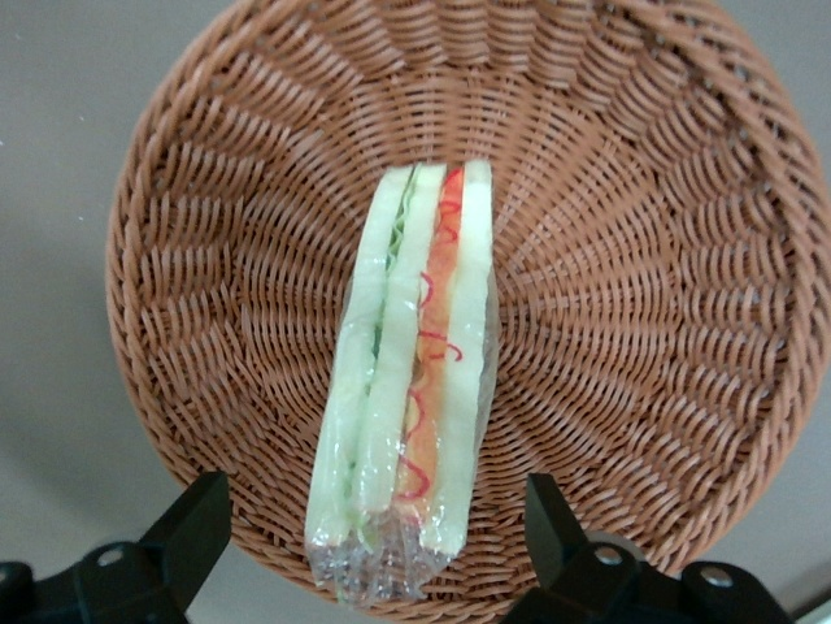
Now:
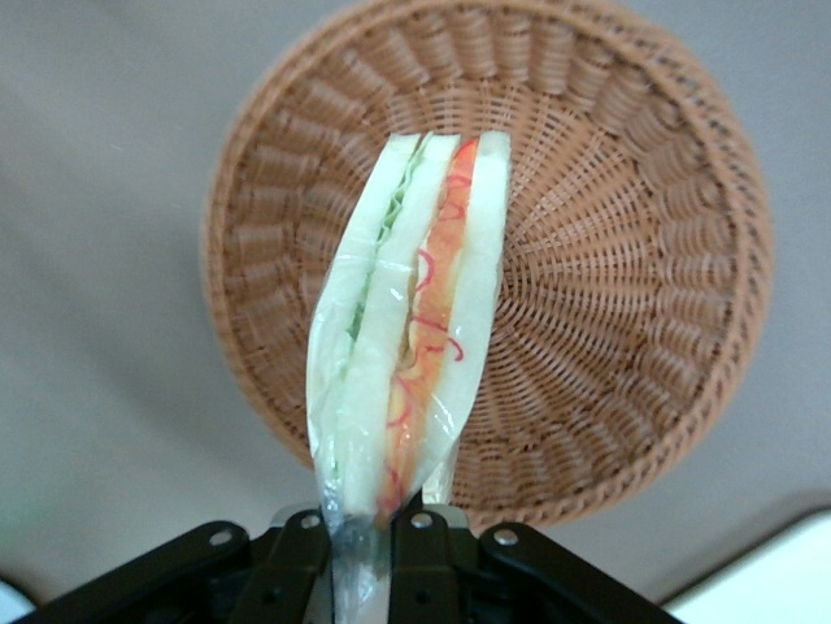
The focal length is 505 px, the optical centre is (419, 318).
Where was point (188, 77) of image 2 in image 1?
[93, 54]
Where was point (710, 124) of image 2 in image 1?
[768, 125]
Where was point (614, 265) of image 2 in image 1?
[631, 299]
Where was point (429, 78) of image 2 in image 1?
[404, 63]
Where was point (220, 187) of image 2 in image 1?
[128, 195]
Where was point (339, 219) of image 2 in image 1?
[289, 238]
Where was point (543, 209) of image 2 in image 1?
[546, 230]
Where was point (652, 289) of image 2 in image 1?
[673, 327]
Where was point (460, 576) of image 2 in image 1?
on the gripper
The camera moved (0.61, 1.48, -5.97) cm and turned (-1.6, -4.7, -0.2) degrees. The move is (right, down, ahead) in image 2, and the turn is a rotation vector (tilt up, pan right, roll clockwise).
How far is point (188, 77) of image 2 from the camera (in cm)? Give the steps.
Match in image 1: (93, 54)
Lens distortion: small
Corrected for the turn = (93, 54) rotated by (1.6, 4.7, 0.2) degrees = (146, 48)
Disparity in x = 146 - 188 = -42 px
Pixels from centre = 146 - 419 = -273 px
Depth = (focal length * move right - pixels from centre * move ahead) / disparity = (505 * 0.61 - (-273) * (-5.97)) / (-42) = (308.05 - 1629.81) / (-42) = -1321.76 / (-42) = 31.5 cm
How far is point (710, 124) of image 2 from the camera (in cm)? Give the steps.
Match in image 1: (768, 125)
Lens distortion: small
Corrected for the turn = (768, 125) rotated by (1.6, 4.7, 0.2) degrees = (838, 97)
Disparity in x = 838 - 710 = 128 px
Pixels from centre = 838 - 419 = 419 px
Depth = (focal length * move right - pixels from centre * move ahead) / disparity = (505 * 0.61 - 419 * (-5.97)) / 128 = (308.05 - (-2501.43)) / 128 = 2809.48 / 128 = 21.9 cm
